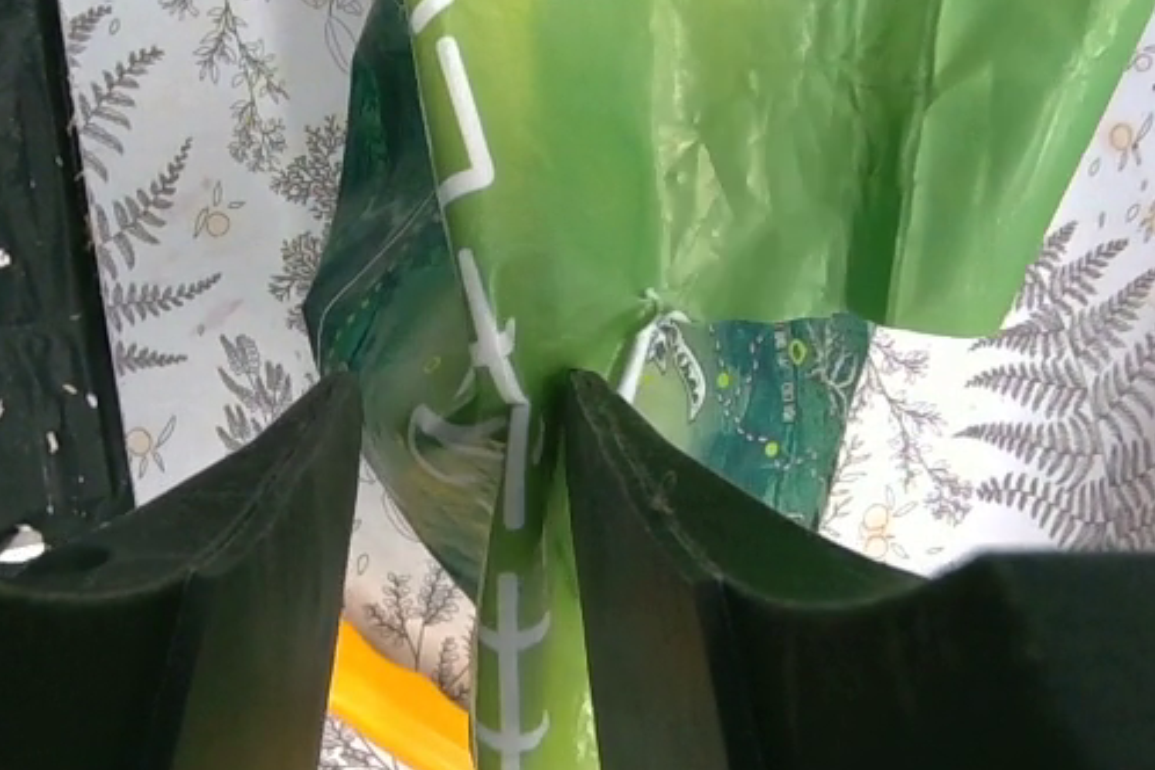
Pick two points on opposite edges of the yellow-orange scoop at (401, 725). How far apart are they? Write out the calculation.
True size ≈ 2.2 cm
Endpoints: (384, 749), (430, 685)
Size in the image = √((430 - 384)² + (749 - 685)²) = 79 px
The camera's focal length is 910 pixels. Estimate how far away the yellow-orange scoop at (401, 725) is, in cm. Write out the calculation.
Distance = focal length × true size / size in the image = 910 × 2.2 / 79 = 25.3 cm
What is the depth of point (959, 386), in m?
0.314
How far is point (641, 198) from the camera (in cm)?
14.2
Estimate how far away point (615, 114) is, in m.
0.137
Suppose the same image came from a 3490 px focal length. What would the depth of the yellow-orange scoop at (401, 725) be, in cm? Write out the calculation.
Distance = focal length × true size / size in the image = 3490 × 2.2 / 79 = 97.2 cm
